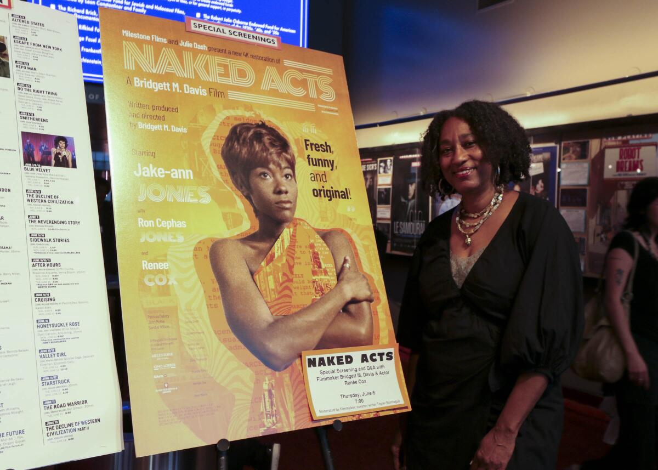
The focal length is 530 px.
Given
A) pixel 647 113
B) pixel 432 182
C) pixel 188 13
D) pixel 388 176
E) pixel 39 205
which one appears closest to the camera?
pixel 39 205

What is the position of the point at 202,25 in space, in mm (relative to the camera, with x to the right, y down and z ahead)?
(-316, -521, 1313)

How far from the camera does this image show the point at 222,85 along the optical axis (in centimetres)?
132

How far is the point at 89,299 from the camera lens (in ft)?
3.61

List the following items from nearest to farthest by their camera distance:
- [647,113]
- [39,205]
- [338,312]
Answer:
[39,205] → [338,312] → [647,113]

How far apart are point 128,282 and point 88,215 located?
17cm

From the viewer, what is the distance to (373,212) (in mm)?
5734

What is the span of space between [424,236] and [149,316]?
2.95 feet

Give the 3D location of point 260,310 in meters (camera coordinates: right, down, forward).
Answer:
(-0.16, 0.17, 1.22)

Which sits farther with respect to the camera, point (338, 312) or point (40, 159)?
point (338, 312)

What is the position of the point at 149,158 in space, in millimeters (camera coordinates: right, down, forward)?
(-401, -170, 1178)

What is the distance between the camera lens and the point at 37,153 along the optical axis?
1076 millimetres

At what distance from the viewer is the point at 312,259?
135 centimetres

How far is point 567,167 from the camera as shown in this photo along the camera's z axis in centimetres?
397

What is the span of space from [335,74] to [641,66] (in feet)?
10.0

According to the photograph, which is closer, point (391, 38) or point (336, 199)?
point (336, 199)

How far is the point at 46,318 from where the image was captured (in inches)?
40.9

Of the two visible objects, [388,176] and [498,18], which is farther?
[388,176]

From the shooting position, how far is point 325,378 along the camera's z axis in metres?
1.24

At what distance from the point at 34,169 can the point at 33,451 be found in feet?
1.79

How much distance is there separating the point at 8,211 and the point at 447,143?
1.14 m

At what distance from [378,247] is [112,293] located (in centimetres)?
343

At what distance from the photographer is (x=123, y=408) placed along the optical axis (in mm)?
1517
